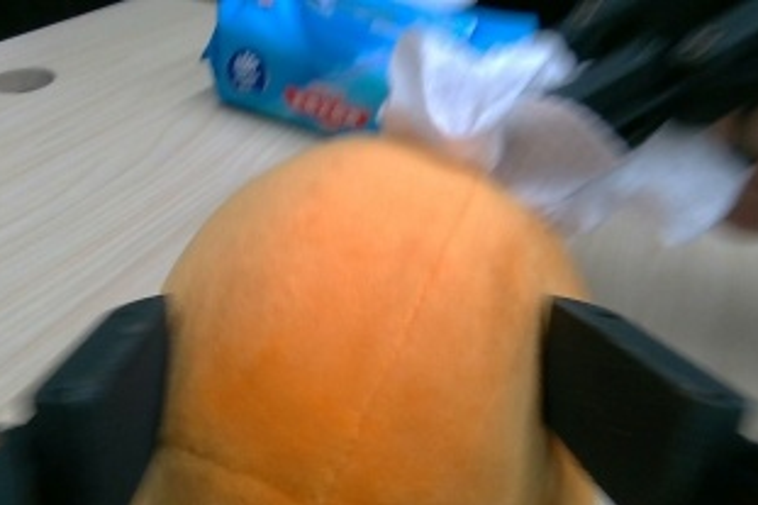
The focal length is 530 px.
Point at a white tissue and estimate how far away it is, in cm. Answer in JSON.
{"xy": [469, 103], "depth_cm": 11.9}
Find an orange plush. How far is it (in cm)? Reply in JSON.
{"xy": [361, 464], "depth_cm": 8.4}
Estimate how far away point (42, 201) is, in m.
0.294
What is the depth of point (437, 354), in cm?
8.9
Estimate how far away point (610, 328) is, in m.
0.083
